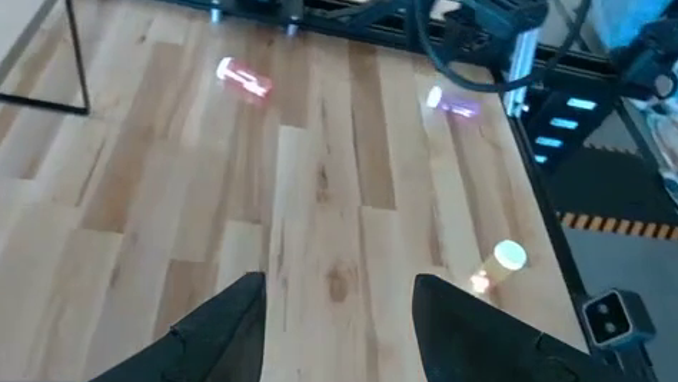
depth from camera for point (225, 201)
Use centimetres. about 44.5cm
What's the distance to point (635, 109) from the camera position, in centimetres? about 247.5cm
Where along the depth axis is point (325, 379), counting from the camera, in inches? about 14.3in
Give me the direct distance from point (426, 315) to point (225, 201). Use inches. about 14.6in
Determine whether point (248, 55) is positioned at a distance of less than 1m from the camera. yes
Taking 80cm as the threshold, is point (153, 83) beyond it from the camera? no
